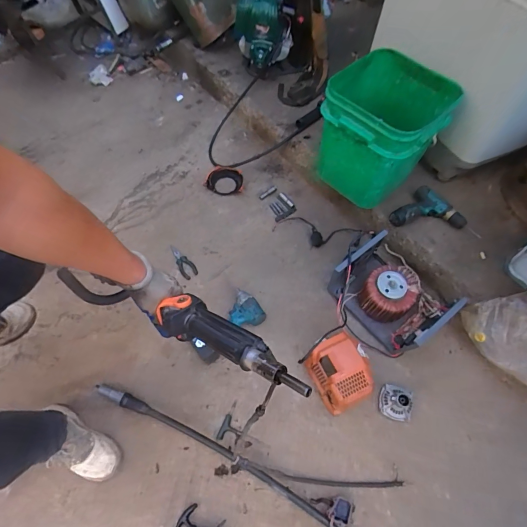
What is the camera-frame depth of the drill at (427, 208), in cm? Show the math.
Edge pixels: (388, 217), (466, 220)
Physical size across the view ~ 25.5 cm
Size in the image = sqrt((466 - 388)**2 + (220 - 217)**2) = 78 px
Focal length ~ 340 px
Depth = focal length * physical size / size in the image = 340 * 25.5 / 78 = 111.2 cm
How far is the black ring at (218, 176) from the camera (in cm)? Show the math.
Edge pixels: (205, 181), (243, 180)
Physical size across the view ~ 15.0 cm
Size in the image = sqrt((243 - 205)**2 + (181 - 180)**2) = 38 px
Depth = focal length * physical size / size in the image = 340 * 15.0 / 38 = 134.2 cm
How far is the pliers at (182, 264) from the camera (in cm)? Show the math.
Edge pixels: (170, 246), (190, 278)
Physical size across the view ~ 13.5 cm
Size in the image = sqrt((190 - 170)**2 + (278 - 246)**2) = 38 px
Depth = focal length * physical size / size in the image = 340 * 13.5 / 38 = 120.8 cm
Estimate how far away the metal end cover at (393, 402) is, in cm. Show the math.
Edge pixels: (394, 384), (394, 420)
Physical size across the view ~ 10.3 cm
Size in the image = 420 - 384 = 36 px
Depth = focal length * physical size / size in the image = 340 * 10.3 / 36 = 97.3 cm
